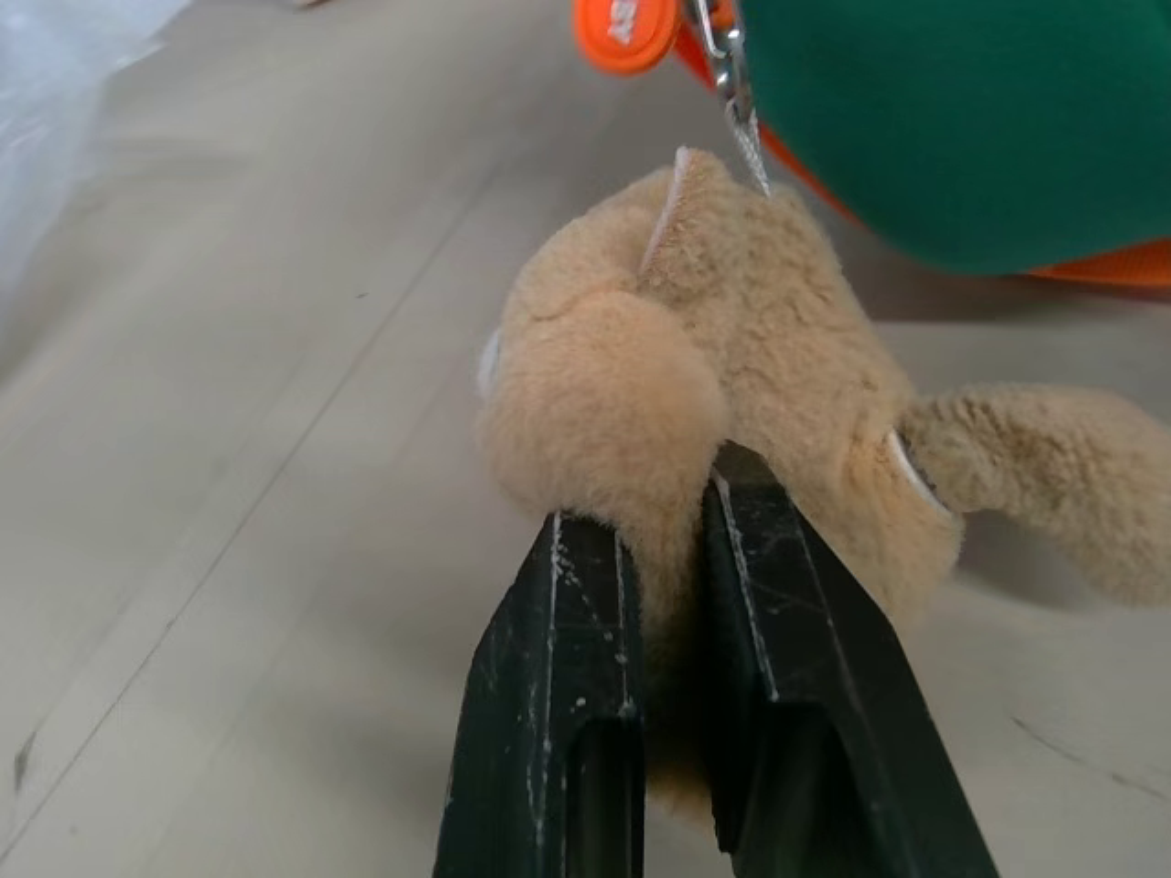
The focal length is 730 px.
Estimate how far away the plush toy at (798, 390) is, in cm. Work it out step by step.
True span ≈ 7.6 cm
Opposite edges: (676, 155), (915, 613)
Apparent span = sqrt((915 - 676)^2 + (613 - 155)^2) = 517 px
Depth = focal length * true span / apparent span = 730 * 7.6 / 517 = 10.7 cm
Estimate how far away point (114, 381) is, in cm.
24.2
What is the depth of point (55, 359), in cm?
26.3
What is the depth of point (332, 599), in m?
0.163
